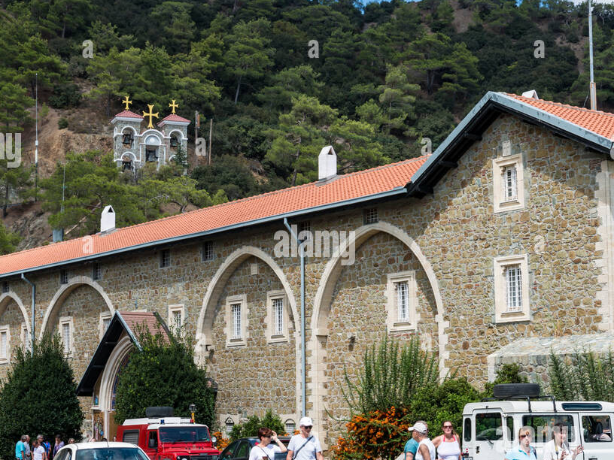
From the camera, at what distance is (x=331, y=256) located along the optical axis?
2913 cm

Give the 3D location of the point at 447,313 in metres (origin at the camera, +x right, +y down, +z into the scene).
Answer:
(3.57, 2.14, 25.70)

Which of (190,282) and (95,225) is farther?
(95,225)

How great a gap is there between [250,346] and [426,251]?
8269 mm

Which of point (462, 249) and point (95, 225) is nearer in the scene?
point (462, 249)

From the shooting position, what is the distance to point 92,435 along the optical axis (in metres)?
37.0

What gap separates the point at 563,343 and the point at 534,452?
32.8ft

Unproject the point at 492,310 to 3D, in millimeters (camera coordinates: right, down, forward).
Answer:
(4515, 1967, 24556)

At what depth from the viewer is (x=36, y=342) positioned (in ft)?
134

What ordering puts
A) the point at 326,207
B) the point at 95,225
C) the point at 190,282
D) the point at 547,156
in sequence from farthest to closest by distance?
the point at 95,225 → the point at 190,282 → the point at 326,207 → the point at 547,156

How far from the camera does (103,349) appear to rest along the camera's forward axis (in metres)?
35.9

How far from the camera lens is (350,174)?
105 ft

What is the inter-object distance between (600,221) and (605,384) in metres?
3.88

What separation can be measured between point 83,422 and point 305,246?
45.5 ft

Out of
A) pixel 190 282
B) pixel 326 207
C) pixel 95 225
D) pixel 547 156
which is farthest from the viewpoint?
pixel 95 225

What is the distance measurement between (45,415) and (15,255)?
43.6 ft

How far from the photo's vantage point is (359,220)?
28569 millimetres

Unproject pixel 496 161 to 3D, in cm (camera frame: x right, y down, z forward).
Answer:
(470, -169, 2520)

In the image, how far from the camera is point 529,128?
2453 cm

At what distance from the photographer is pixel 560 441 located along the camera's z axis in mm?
12263

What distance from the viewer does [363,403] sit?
26375mm

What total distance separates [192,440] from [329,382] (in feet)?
19.0
